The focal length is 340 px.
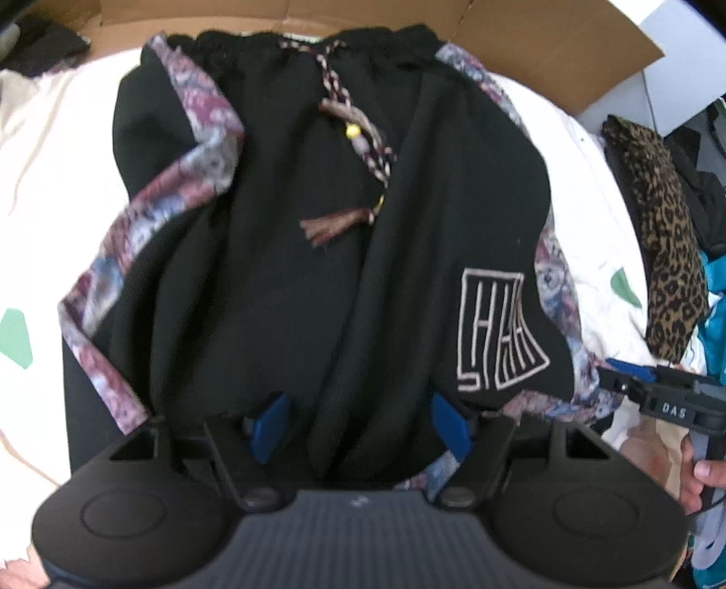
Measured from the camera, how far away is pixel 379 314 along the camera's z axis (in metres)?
0.15

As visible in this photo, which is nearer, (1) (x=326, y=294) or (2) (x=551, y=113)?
(1) (x=326, y=294)

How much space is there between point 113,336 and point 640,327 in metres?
0.39

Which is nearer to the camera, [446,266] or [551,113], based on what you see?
[446,266]

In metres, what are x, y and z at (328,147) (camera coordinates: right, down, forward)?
(-0.015, -0.098, 0.174)

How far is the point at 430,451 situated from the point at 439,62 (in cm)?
26.8

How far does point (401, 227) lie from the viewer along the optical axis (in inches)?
6.33

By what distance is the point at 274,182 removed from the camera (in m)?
0.16

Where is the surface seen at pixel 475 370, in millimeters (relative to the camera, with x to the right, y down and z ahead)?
(63, 27, 170)

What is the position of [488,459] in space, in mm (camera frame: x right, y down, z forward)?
(31, 32, 70)

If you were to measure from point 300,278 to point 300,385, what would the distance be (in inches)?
1.94

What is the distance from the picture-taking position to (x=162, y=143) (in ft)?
0.43

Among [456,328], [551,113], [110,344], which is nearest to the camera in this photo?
[110,344]

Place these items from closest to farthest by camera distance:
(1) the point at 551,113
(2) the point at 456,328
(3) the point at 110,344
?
(3) the point at 110,344
(2) the point at 456,328
(1) the point at 551,113

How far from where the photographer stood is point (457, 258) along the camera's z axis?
171 mm

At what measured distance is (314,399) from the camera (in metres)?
0.15

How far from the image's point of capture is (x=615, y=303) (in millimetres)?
226

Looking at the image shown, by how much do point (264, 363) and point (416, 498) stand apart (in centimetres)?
10.5

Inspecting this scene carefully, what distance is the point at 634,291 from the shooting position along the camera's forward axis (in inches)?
8.98

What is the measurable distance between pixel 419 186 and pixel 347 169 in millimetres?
41

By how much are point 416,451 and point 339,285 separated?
9.0cm

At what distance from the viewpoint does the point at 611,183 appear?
234 mm
